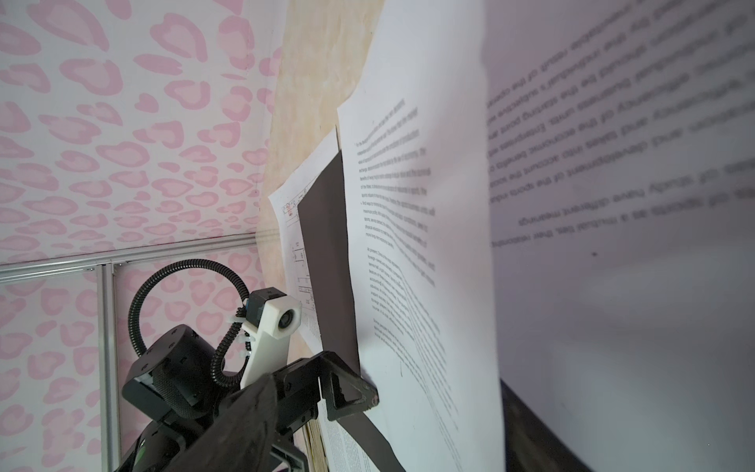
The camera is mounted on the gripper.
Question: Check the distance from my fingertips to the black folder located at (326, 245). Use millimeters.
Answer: 240 mm

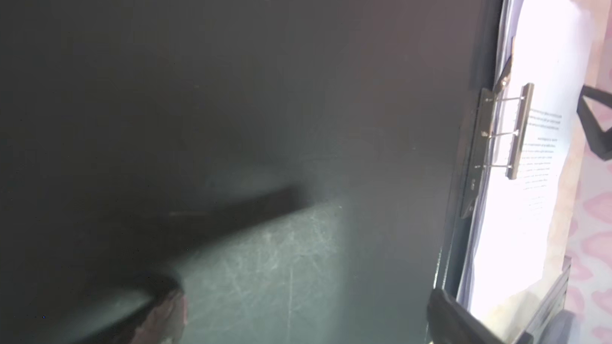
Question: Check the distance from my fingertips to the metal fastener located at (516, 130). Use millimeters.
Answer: 209 mm

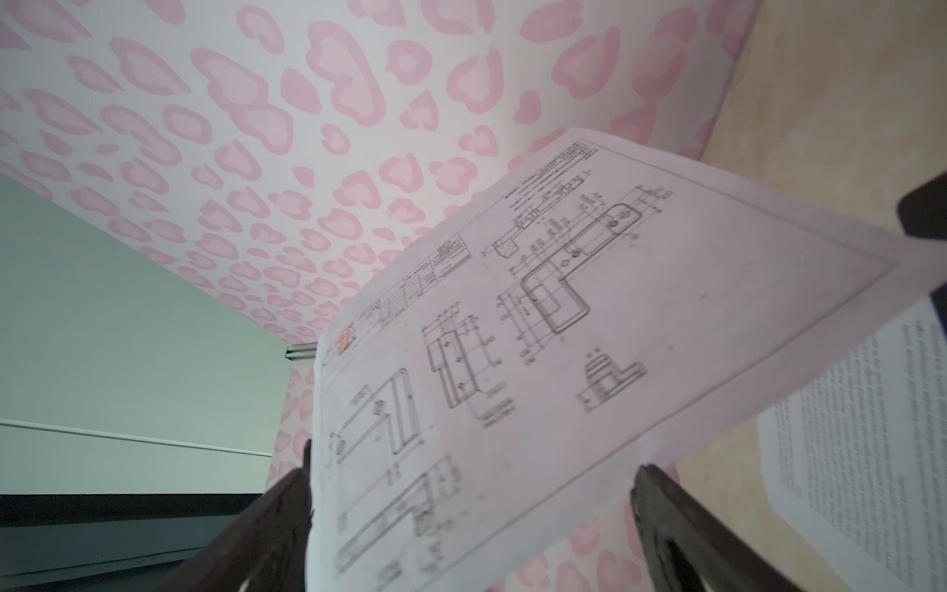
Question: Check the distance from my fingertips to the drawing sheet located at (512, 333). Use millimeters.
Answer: 62 mm

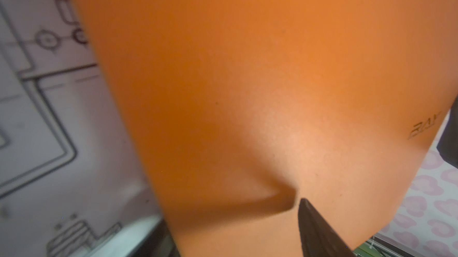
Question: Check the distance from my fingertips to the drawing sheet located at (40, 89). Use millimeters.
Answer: 90 mm

